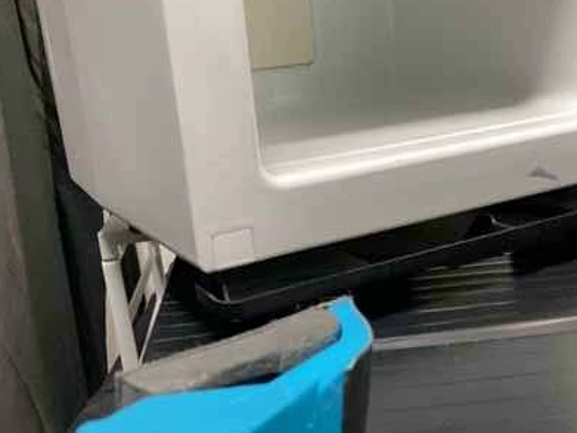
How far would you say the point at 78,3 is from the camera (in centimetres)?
37.9

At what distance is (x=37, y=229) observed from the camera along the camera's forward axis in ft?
2.294

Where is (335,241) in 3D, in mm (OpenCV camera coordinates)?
(23, 12, 323)

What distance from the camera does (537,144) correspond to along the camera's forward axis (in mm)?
375

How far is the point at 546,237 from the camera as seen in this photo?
0.376 metres

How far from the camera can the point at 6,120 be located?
0.673m

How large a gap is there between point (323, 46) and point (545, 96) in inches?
8.06

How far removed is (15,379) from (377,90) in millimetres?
493

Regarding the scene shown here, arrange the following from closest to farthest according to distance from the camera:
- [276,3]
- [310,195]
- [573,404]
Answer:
[573,404] < [310,195] < [276,3]

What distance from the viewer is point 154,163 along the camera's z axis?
0.317 metres

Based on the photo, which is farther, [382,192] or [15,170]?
[15,170]

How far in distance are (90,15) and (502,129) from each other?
0.239 meters

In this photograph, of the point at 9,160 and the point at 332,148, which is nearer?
the point at 332,148

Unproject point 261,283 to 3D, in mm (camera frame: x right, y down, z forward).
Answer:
(-13, 31, 312)

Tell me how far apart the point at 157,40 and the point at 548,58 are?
1.072 feet

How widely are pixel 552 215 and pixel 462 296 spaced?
0.083m

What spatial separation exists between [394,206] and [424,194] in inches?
0.74

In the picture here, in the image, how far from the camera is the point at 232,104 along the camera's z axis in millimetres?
281

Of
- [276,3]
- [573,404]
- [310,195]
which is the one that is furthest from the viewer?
[276,3]

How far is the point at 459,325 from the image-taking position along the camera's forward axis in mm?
311

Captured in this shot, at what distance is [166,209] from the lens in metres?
0.316

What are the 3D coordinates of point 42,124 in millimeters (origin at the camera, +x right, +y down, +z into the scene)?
(-255, -95, 683)

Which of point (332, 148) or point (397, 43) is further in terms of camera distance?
point (397, 43)
